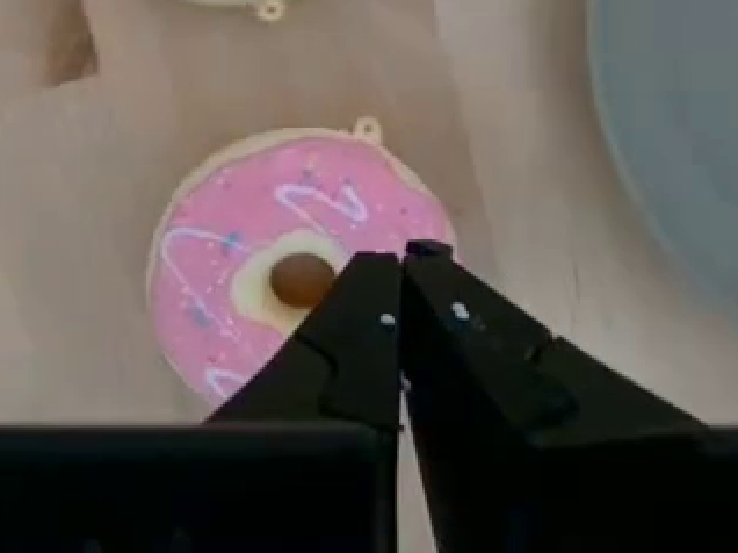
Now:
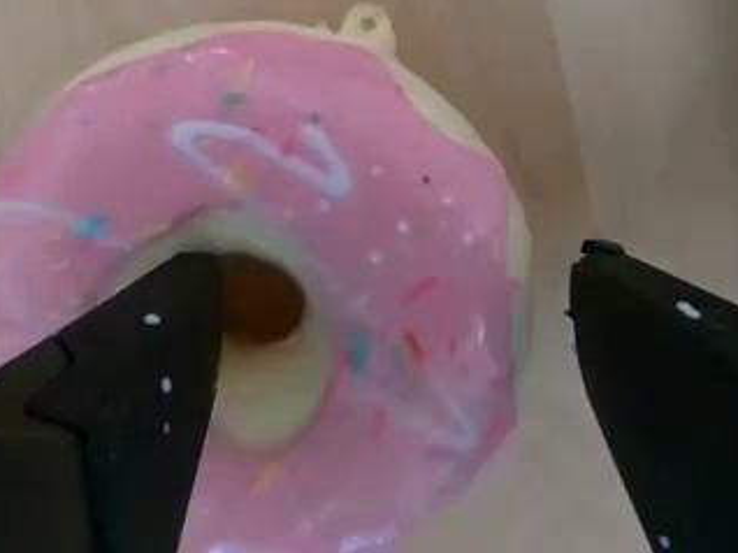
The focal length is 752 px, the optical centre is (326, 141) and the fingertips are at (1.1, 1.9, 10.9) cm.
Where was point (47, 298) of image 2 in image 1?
[207, 280]
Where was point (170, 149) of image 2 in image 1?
[274, 200]
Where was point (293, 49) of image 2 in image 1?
[335, 146]
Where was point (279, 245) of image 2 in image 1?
[330, 248]
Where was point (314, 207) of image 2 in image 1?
[348, 228]
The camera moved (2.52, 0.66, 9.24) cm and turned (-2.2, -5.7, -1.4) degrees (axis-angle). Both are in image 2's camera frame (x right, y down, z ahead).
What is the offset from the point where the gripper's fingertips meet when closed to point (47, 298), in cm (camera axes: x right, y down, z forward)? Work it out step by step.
Same point in image 1: (207, 280)
Lens distortion: small
With the camera's turn undone = (207, 280) rotated by (2.2, 5.7, 1.4) degrees = (280, 247)
Shift in x = 280 - 47 = 233 px
Pixels from centre = 280 - 326 = -46 px
Depth = (focal length * move right - pixels from centre * move ahead) / shift = (752 * 2.52 - (-46) * 9.24) / 233 = (1895.04 - (-425.04)) / 233 = 2320.08 / 233 = 10.0 cm
Right of the camera = (x - centre x) * depth / focal length = (47 - 326) * 10.0 / 752 = -3.7 cm
Down from the camera = (y - centre y) * depth / focal length = (298 - 141) * 10.0 / 752 = 2.1 cm
Offset = (right, down, depth) - fingertips = (-3.7, 2.1, 10.0) - (1.1, 1.9, 10.9) = (-4.8, 0.2, -0.9) cm
Between the fingers? maybe
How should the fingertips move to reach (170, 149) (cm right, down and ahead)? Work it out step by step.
Same point in image 1: (274, 200)
Lens distortion: small
With the camera's turn undone = (274, 200) rotated by (2.2, 5.7, 1.4) degrees = (348, 171)
Shift in x = 348 - 170 = 178 px
Pixels from centre = 348 - 326 = 22 px
Depth = (focal length * move right - pixels from centre * move ahead) / shift = (752 * 2.52 - 22 * 9.24) / 178 = (1895.04 - 203.28) / 178 = 1691.76 / 178 = 9.5 cm
Right of the camera = (x - centre x) * depth / focal length = (170 - 326) * 9.5 / 752 = -2.0 cm
Down from the camera = (y - centre y) * depth / focal length = (149 - 141) * 9.5 / 752 = 0.1 cm
Offset = (right, down, depth) - fingertips = (-2.0, 0.1, 9.5) - (1.1, 1.9, 10.9) = (-3.1, -1.8, -1.4) cm
Between the fingers? no
